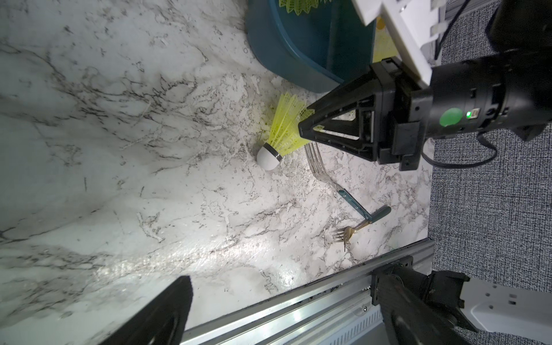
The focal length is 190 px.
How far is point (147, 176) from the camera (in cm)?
16.7
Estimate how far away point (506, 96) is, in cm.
14.0
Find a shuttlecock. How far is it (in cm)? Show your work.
Location: (284, 141)
Endpoints: (270, 128), (307, 143)
Span in the image = sqrt((307 - 270)^2 + (143 - 128)^2) = 40 px
Actual span: about 4.3 cm
Depth = focal length * actual span / span in the image = 190 * 4.3 / 40 = 20.4 cm
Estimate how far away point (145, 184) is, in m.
0.167
